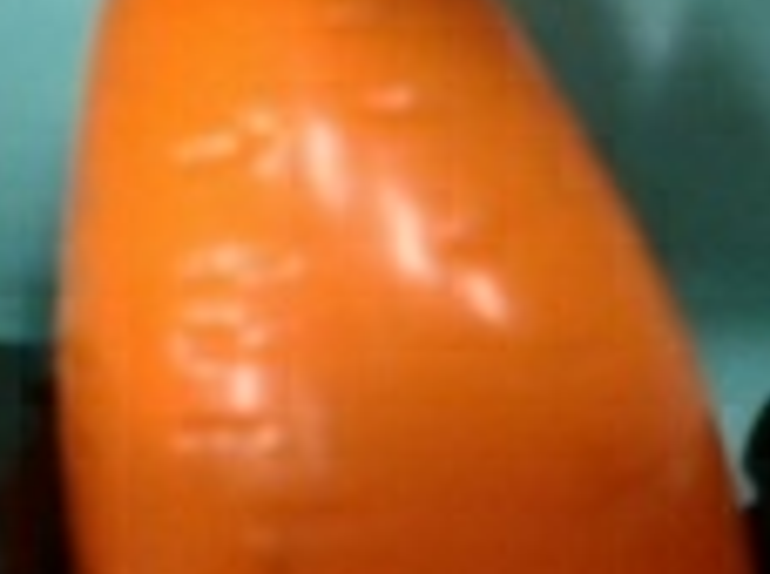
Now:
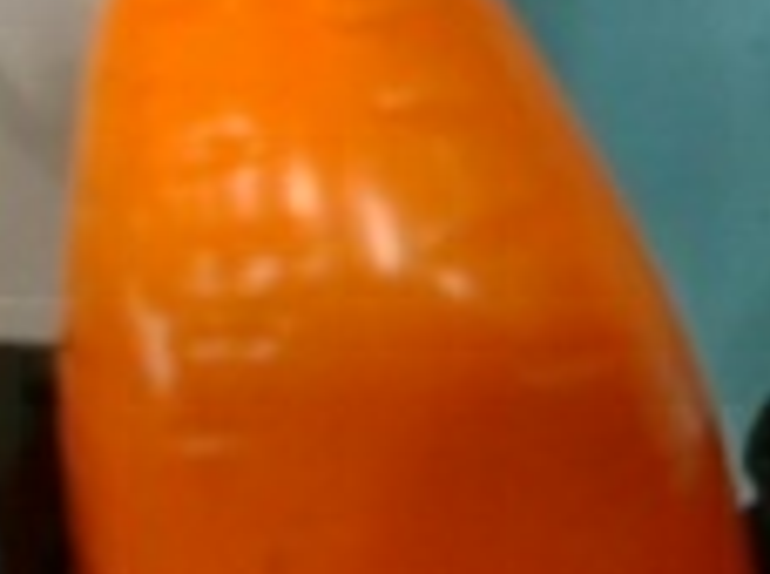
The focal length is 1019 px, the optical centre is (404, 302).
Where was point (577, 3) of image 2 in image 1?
out of view
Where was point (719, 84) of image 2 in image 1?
out of view
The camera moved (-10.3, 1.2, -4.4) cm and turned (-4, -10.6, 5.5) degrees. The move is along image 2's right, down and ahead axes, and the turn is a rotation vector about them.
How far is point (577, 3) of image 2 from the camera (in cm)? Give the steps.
In image 1: out of view, so can't triangulate
Depth ≈ 12.8 cm
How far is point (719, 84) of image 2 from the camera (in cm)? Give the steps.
In image 1: out of view, so can't triangulate
Depth ≈ 12.9 cm
